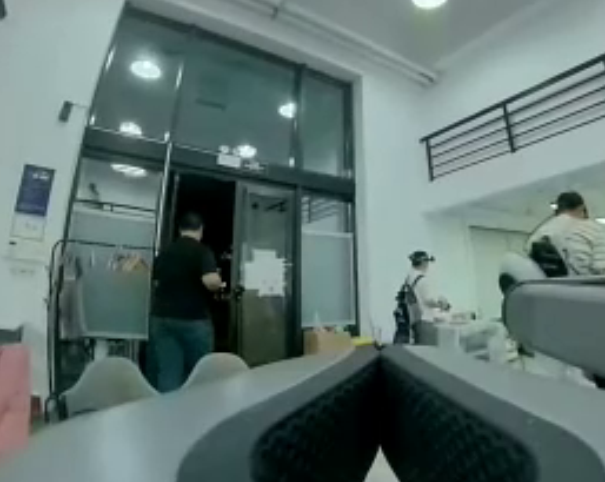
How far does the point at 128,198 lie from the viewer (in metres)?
3.981

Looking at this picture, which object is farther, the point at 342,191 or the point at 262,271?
the point at 342,191

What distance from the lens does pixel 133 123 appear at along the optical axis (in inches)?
160.40

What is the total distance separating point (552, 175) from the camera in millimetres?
3844

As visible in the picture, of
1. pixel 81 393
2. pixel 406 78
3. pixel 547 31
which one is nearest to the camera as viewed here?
pixel 81 393

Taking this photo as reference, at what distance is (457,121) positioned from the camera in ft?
17.556

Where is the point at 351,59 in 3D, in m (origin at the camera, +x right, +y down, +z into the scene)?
(0.765, -3.056, 5.432)

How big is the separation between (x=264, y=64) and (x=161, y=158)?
2258 mm

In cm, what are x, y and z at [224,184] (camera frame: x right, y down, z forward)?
(-103.0, -72.2, 465.1)

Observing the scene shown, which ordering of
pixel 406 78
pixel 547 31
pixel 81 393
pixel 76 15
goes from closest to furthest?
1. pixel 81 393
2. pixel 76 15
3. pixel 547 31
4. pixel 406 78

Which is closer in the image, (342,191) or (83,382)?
(83,382)

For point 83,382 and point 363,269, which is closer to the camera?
point 83,382

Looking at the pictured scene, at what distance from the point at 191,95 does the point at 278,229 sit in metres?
2.164

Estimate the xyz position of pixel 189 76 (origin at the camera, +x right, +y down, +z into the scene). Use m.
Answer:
(-1.604, -2.174, 4.487)

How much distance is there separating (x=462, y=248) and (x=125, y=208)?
18.234 ft

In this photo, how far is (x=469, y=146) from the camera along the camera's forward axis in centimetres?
513.1

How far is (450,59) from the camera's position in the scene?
571.5cm

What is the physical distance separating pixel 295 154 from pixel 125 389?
3.994m

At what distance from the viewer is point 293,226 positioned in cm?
499.5

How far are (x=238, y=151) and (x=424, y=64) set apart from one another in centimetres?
420.9

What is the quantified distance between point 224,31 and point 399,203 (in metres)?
3.796

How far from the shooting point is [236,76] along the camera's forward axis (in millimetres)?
4850

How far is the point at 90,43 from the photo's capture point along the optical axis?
138.92 inches
